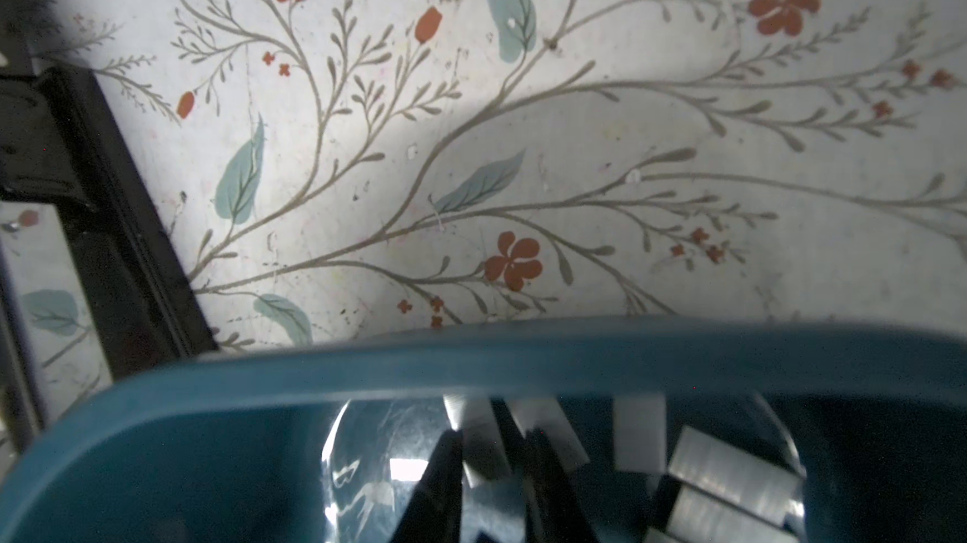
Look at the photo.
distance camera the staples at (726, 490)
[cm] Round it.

9

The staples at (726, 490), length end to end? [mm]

31

